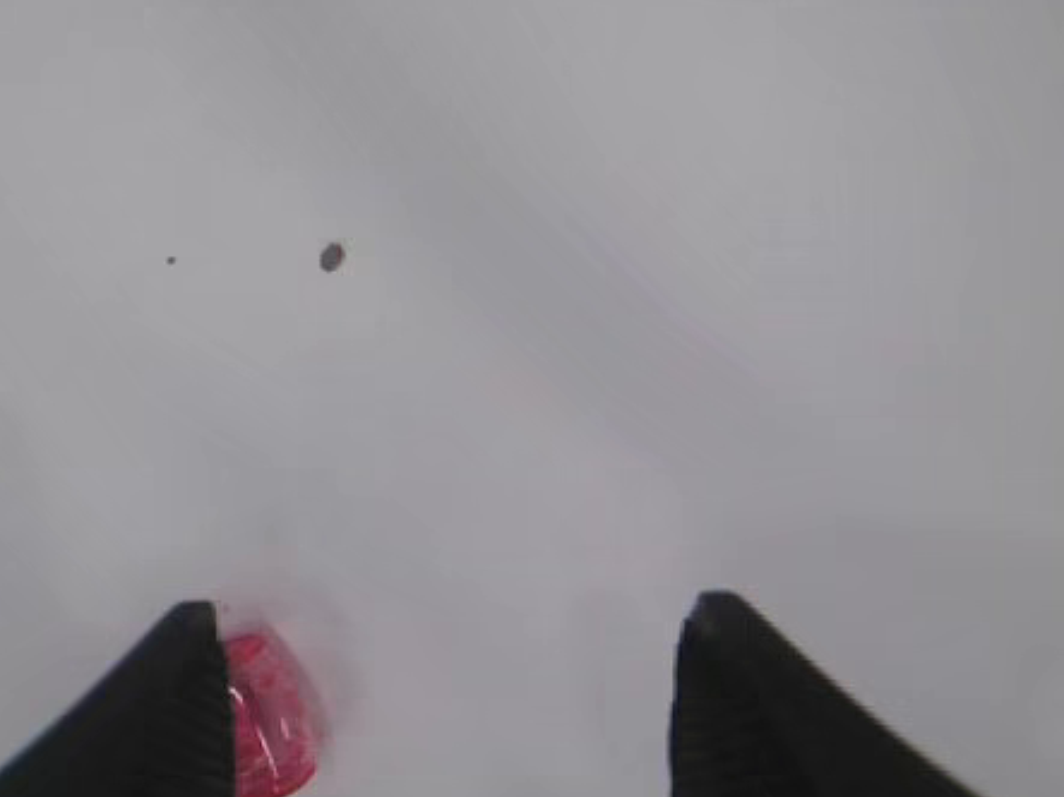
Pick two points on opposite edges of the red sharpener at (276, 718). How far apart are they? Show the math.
True span ≈ 3.8 cm
Endpoints: (269, 631), (283, 796)
Apparent span = √((283 − 269)² + (796 − 631)²) = 166 px
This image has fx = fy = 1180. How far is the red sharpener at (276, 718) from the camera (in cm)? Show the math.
Depth = focal length × true span / apparent span = 1180 × 3.8 / 166 = 27.0 cm
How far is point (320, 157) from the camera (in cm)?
27.5
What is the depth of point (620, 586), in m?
0.29
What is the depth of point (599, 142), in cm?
27.6
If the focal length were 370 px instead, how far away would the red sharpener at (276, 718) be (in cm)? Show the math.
Depth = focal length × true span / apparent span = 370 × 3.8 / 166 = 8.5 cm
